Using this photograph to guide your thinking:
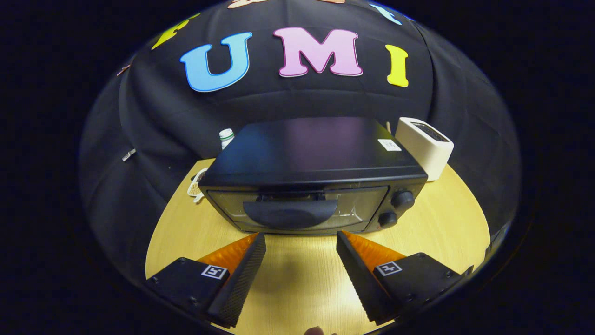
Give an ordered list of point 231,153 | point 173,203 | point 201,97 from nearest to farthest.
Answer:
point 231,153, point 173,203, point 201,97

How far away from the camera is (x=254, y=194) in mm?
175

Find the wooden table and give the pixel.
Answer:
[441, 223]

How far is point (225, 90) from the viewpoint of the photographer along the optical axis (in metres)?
0.55

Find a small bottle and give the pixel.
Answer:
(226, 137)

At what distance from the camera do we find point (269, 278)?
0.21 meters

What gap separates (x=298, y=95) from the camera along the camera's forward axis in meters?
0.62

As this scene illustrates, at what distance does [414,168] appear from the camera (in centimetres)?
15.9

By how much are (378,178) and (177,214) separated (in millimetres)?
519

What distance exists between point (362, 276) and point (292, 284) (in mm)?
206

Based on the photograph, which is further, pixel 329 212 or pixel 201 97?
pixel 201 97

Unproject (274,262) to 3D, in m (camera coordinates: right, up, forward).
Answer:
(-0.052, -0.195, 0.241)

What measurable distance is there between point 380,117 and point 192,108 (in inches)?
40.09

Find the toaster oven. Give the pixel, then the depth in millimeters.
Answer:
(314, 177), 165 millimeters

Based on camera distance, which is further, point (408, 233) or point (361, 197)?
point (408, 233)

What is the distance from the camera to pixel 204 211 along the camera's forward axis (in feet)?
1.14

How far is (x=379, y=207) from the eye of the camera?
192 mm

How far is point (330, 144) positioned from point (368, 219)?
149 millimetres

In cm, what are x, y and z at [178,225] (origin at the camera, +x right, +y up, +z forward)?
(-35.4, -17.2, 30.3)

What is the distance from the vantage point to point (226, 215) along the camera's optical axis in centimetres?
22.5
